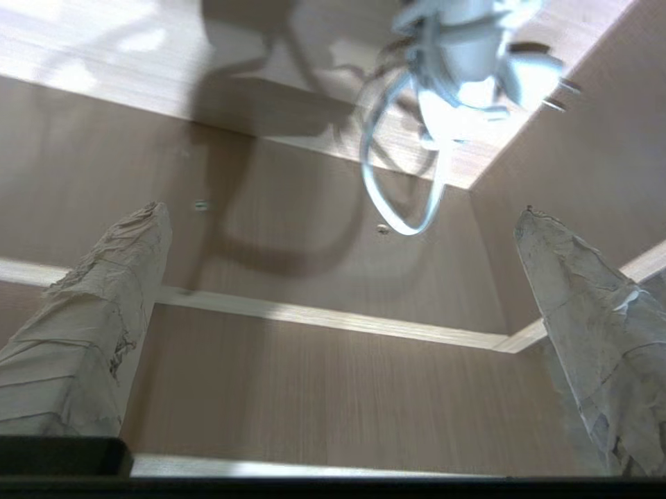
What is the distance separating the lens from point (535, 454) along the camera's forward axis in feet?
0.808

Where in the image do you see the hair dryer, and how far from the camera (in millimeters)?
[459, 55], 209 millimeters

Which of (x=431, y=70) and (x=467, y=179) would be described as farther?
(x=467, y=179)

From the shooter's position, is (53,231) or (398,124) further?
(398,124)

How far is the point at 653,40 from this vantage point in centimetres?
21.2

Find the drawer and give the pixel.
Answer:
(313, 388)

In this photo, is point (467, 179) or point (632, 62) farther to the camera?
point (467, 179)

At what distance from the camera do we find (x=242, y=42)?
0.754 feet

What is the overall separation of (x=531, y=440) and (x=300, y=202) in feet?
0.610

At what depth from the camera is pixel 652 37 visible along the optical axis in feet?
0.698

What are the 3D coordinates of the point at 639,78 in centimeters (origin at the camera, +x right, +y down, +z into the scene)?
(14.3, -8.0, 21.5)

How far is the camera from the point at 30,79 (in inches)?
9.24

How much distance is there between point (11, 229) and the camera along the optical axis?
196mm

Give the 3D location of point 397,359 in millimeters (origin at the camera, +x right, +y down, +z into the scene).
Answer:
(34, 60, 248)

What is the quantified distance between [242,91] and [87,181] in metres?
0.098

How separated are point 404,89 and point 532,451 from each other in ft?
0.696

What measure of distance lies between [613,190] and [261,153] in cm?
18.9

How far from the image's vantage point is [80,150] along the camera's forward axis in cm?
22.8

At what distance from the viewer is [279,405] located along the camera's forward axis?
0.208m
